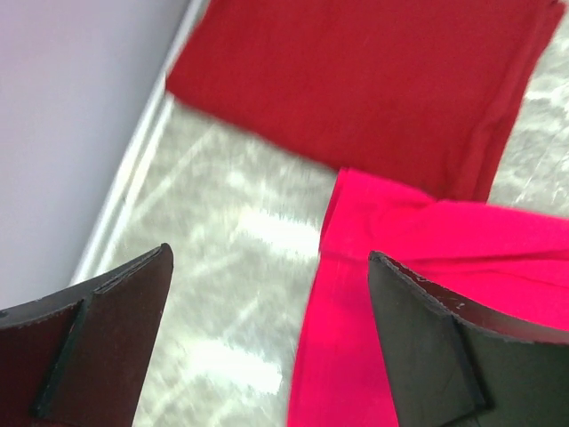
### Current distance from fingertips to the cloth near (402, 91)? No need to be exact. Answer in a sentence.
The cloth near (402, 91) sits 0.19 m from the gripper's fingertips.

